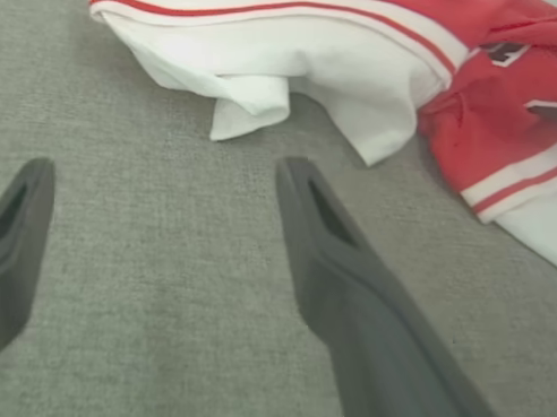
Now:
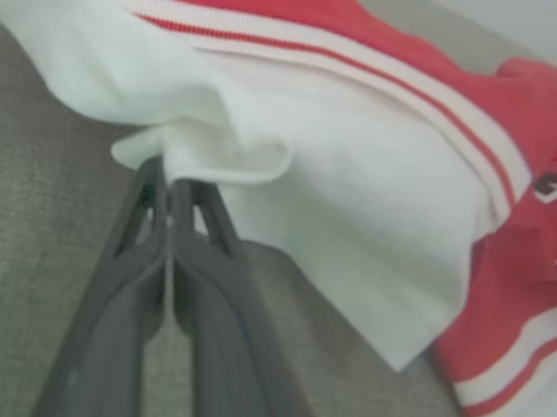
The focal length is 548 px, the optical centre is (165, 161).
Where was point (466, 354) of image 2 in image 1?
[464, 171]
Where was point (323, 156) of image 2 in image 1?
[312, 43]
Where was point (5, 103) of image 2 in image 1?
[124, 75]
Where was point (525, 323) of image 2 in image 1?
[519, 157]
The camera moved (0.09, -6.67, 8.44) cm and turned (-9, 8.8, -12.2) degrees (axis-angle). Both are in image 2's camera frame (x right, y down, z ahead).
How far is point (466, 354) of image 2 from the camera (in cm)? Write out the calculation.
Match in image 1: (464, 171)
Lens distortion: small
Corrected for the turn = (464, 171) rotated by (9, -8.8, 12.2) degrees = (364, 138)
Parallax in y = 138 - 354 = -216 px
Pixels from centre = 138 - 161 = -23 px
Depth = (focal length * move down - pixels from centre * move ahead) / parallax = (548 * (-6.67) - (-23) * 8.44) / (-216) = (-3655.16 - (-194.12)) / (-216) = -3461.04 / (-216) = 16.0 cm
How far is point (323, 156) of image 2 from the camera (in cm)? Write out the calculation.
Match in image 1: (312, 43)
Lens distortion: small
Corrected for the turn = (312, 43) rotated by (9, -8.8, 12.2) degrees = (260, -19)
Parallax in y = -19 - 156 = -175 px
Pixels from centre = -19 - 161 = -180 px
Depth = (focal length * move down - pixels from centre * move ahead) / parallax = (548 * (-6.67) - (-180) * 8.44) / (-175) = (-3655.16 - (-1519.2)) / (-175) = -2135.96 / (-175) = 12.2 cm
